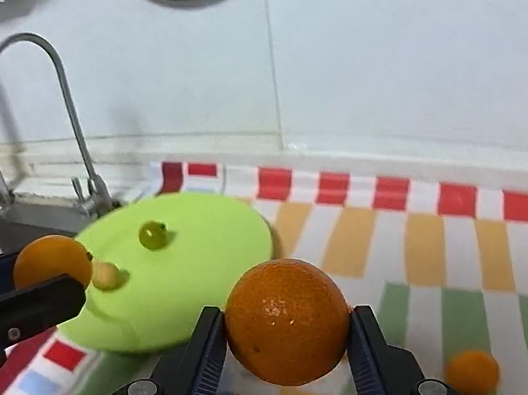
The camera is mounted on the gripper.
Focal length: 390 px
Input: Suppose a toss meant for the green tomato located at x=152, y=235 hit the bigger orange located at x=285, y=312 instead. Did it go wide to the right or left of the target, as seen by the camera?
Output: right
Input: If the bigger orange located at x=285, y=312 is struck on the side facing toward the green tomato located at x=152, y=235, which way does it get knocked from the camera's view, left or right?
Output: right
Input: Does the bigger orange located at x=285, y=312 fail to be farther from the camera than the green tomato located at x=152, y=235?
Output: yes
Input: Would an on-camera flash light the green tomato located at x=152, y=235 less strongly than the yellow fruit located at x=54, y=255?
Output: yes
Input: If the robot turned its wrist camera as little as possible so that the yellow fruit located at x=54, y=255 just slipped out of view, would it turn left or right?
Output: right
